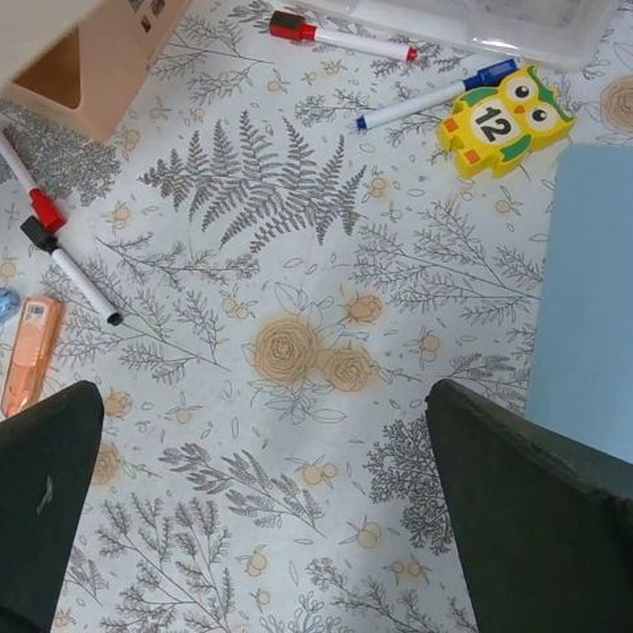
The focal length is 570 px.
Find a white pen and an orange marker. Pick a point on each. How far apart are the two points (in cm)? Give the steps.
White pen: pixel (488, 78), depth ≈ 36.1 cm
Orange marker: pixel (41, 315), depth ≈ 38.4 cm
Offset across the image ≈ 33.0 cm
Depth offset = 38.4 - 36.1 = 2.3 cm
Distance = sqrt(offset across the image^2 + depth offset^2) = sqrt(33.0^2 + 2.3^2) = 33.1 cm
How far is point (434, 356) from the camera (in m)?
0.343
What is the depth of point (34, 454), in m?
0.107
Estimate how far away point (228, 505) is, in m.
0.349
